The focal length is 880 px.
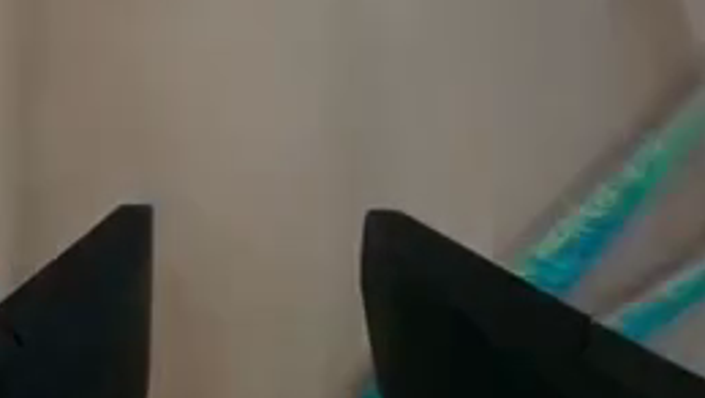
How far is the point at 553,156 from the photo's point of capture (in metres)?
0.19

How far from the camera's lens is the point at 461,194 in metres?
0.18

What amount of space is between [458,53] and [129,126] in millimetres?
69

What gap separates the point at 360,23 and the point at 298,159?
32mm

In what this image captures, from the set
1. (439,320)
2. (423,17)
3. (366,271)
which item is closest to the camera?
(439,320)

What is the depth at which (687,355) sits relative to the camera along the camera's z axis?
7.27 inches

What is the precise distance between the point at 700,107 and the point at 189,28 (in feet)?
0.34

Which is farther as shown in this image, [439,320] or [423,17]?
[423,17]

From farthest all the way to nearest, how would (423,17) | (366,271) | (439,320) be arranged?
1. (423,17)
2. (366,271)
3. (439,320)

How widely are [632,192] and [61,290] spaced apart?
0.14 m

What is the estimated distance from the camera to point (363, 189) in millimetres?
181

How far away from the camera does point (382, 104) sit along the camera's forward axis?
0.18 m

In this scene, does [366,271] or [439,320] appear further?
[366,271]

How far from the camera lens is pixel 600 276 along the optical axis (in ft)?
0.60

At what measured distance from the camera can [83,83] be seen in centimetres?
17.6

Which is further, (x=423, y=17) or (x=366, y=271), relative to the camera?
(x=423, y=17)

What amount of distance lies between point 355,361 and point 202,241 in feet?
0.12

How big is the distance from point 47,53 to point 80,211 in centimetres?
3.4

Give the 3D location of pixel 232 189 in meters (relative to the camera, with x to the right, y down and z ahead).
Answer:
(-0.024, -0.002, 0.178)

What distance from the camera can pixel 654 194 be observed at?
0.19 metres

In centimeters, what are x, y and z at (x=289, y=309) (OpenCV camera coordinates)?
(-1.3, 2.1, 17.7)

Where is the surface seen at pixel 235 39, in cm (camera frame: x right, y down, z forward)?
(-2.4, -3.3, 18.1)

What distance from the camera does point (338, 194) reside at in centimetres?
18.0
